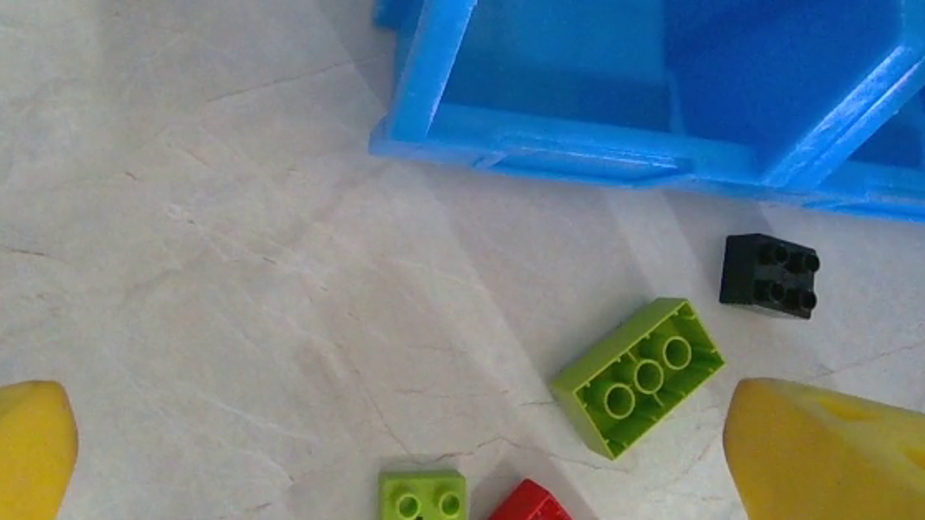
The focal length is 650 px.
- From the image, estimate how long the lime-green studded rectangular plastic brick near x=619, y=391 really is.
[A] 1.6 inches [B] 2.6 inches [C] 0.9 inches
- B
